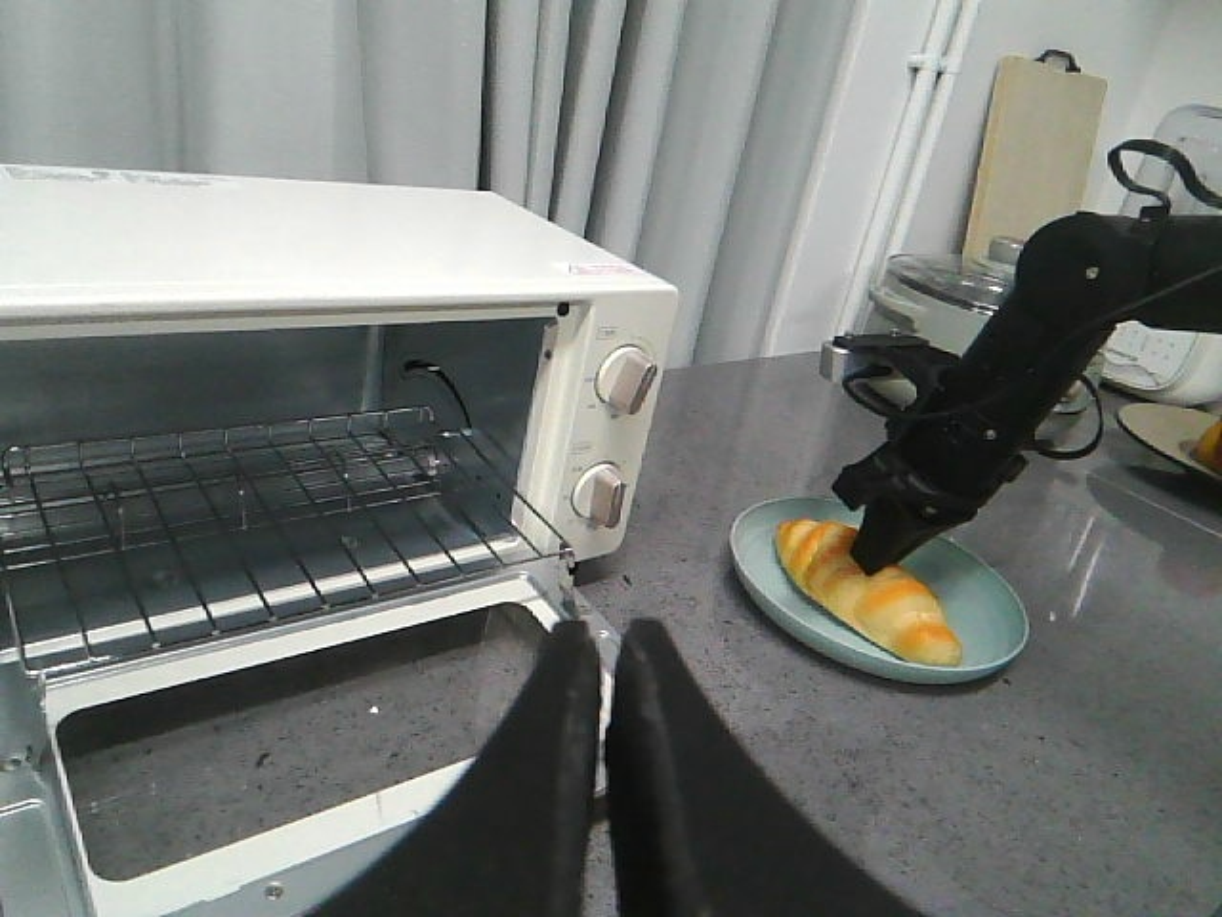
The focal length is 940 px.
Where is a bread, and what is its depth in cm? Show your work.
Position in the image: (888, 606)
Endpoints: (781, 523), (960, 661)
Size in the image = √((960 − 781)² + (661 − 523)²) = 226 px
Actual size ≈ 14.6 cm
Distance from the camera = focal length × actual size ÷ size in the image = 940 × 14.6 ÷ 226 = 60.7 cm
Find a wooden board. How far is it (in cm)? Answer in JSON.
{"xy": [1045, 109], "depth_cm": 117.6}
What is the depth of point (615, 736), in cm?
9.4
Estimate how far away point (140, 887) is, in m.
0.321
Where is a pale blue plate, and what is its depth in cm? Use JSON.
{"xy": [982, 606], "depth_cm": 66.5}
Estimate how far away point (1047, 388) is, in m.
0.503
